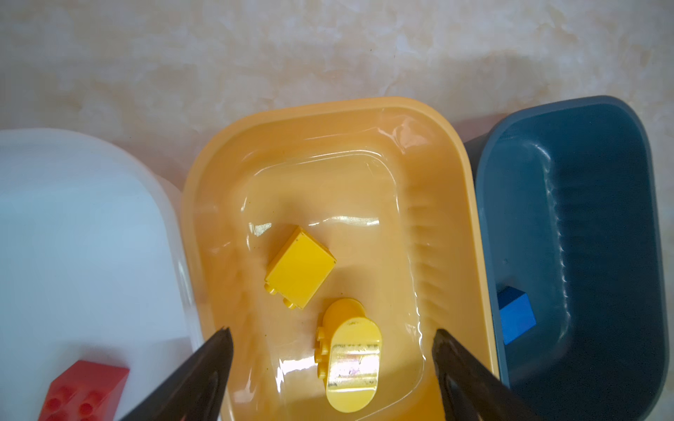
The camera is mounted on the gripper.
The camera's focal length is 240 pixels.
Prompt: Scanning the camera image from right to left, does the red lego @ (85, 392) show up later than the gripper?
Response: Yes.

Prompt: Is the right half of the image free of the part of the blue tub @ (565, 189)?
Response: No.

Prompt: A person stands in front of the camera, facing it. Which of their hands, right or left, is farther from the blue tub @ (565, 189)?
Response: Right.

